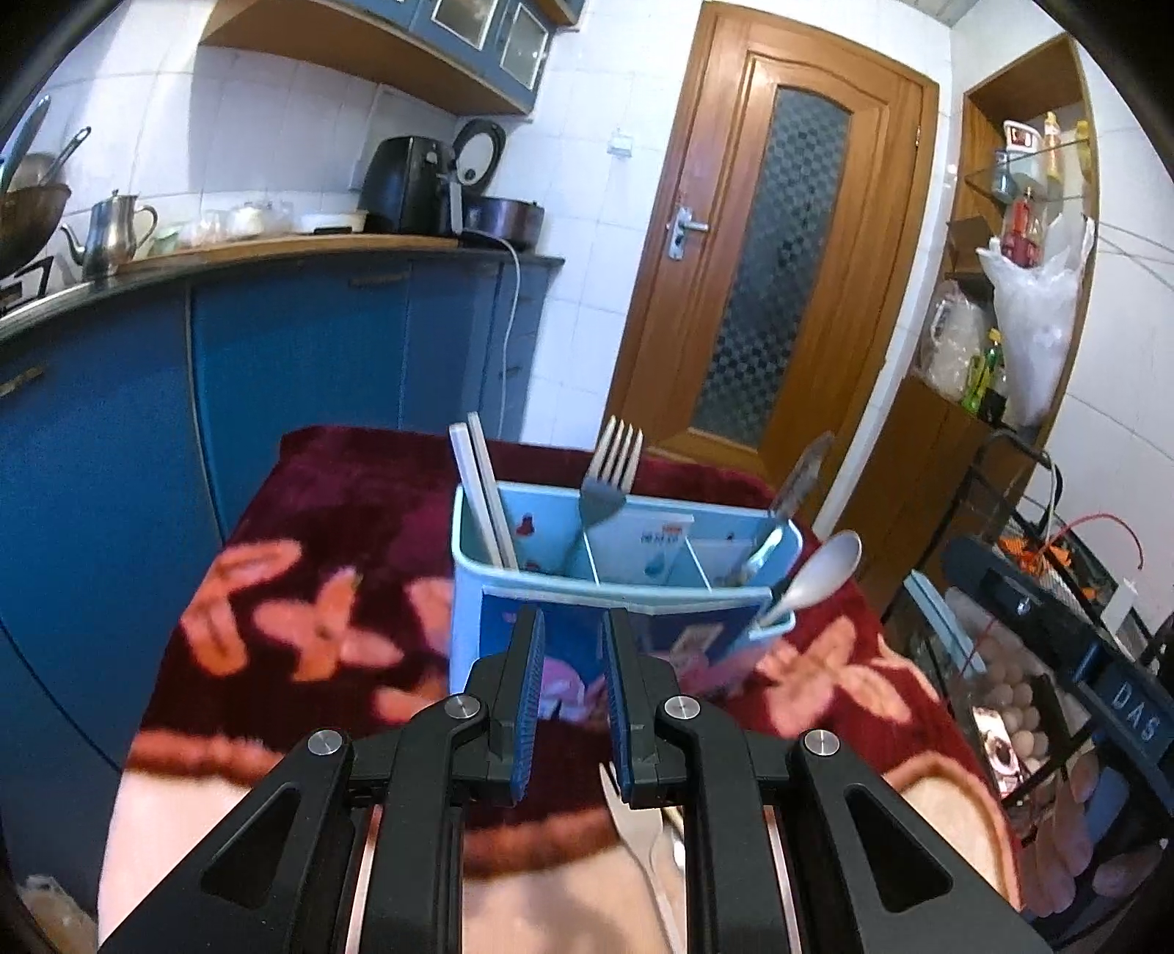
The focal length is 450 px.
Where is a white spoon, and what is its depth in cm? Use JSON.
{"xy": [822, 573], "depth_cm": 23.9}
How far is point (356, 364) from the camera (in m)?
0.70
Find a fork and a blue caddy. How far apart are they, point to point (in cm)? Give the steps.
Fork: at (610, 470), depth ≈ 22.6 cm
Blue caddy: at (588, 588), depth ≈ 17.2 cm
Difference across the image ≈ 5.0 cm
Depth difference = 22.6 - 17.2 = 5.4 cm
Distance = √(difference across the image² + depth difference²) = √(5.0² + 5.4²) = 7.4 cm
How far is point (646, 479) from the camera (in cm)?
49.9
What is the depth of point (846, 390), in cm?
128.4
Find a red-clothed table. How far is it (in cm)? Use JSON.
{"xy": [294, 551], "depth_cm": 28.7}
